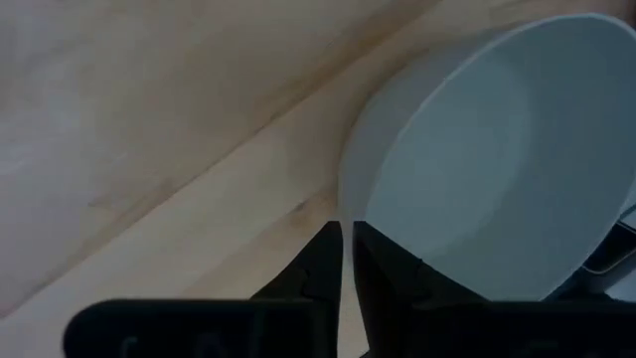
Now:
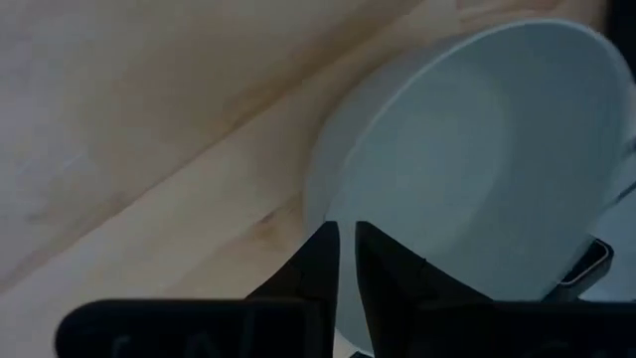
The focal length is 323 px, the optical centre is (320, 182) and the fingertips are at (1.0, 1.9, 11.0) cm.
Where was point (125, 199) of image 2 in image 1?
[173, 187]
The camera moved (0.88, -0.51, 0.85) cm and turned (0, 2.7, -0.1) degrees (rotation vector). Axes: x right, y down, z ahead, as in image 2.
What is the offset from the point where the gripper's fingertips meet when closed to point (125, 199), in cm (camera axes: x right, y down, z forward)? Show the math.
Match in image 1: (173, 187)
Lens distortion: small
Without the rotation = (173, 187) rotated by (0, -2.7, 0.1) degrees = (154, 187)
Disparity in x = 154 - 125 = 29 px
Pixels from centre = 154 - 320 = -166 px
Depth = (focal length * move right - pixels from centre * move ahead) / disparity = (323 * 0.88 - (-166) * 0.85) / 29 = (284.24 - (-141.1)) / 29 = 425.34 / 29 = 14.7 cm
Right of the camera = (x - centre x) * depth / focal length = (125 - 320) * 14.7 / 323 = -8.9 cm
Down from the camera = (y - centre y) * depth / focal length = (199 - 182) * 14.7 / 323 = 0.8 cm
Offset = (right, down, depth) - fingertips = (-8.9, 0.8, 14.7) - (1.0, 1.9, 11.0) = (-9.9, -1.1, 3.7) cm
Would the fingertips close on that exact spot? no
